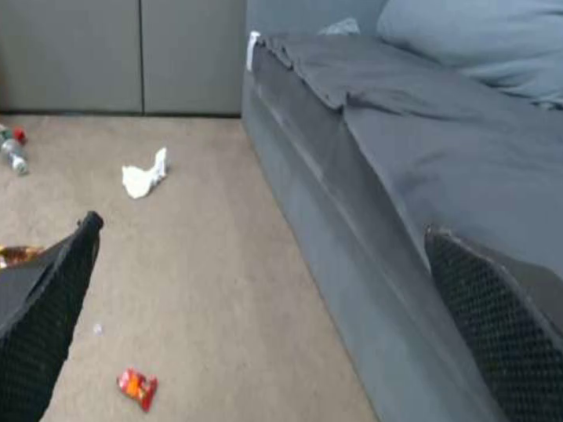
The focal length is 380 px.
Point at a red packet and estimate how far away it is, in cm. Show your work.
Position in the image: (137, 387)
Endpoints: (117, 382), (153, 395)
Span in pixels = √((153 - 117)² + (395 - 382)²) = 38 px
Physical span ≈ 5.7 cm
Distance from the camera = focal length × physical span / span in pixels = 380 × 5.7 / 38 = 57.0 cm
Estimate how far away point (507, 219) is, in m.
0.357
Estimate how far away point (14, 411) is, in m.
0.080
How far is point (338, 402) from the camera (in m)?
0.577
